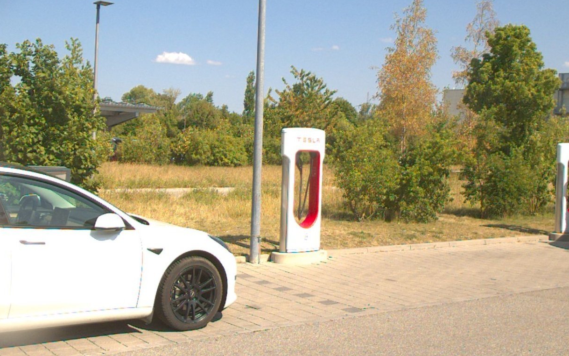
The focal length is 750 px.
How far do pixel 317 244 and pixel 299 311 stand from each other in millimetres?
3317

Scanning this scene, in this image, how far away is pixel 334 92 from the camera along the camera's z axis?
42050 millimetres

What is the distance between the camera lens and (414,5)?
4034 centimetres

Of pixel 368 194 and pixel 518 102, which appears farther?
pixel 518 102

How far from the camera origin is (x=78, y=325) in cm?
609

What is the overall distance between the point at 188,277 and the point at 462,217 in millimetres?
12036

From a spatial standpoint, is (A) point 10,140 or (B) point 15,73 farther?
(B) point 15,73

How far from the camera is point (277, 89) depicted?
40.8m

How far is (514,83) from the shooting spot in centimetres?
2363

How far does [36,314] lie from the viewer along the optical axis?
5840 mm

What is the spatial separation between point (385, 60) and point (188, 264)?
30.4 meters

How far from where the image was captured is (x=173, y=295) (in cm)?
654

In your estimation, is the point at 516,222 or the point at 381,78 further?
the point at 381,78

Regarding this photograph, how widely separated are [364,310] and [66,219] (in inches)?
132

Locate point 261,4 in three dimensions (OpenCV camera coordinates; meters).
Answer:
(-0.32, -2.26, 10.21)

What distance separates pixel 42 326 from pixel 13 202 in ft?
3.17

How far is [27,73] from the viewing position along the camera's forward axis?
1136cm

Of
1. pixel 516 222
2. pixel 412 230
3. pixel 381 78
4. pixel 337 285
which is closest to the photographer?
pixel 337 285

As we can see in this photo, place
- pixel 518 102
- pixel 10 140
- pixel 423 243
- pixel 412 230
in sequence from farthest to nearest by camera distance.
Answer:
pixel 518 102, pixel 412 230, pixel 423 243, pixel 10 140

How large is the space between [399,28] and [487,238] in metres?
28.0

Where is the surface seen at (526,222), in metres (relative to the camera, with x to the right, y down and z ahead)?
(5.32, 0.93, 16.94)

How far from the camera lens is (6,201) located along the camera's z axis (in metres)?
5.80

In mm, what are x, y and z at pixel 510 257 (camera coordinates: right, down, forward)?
(3598, 1202, 12267)
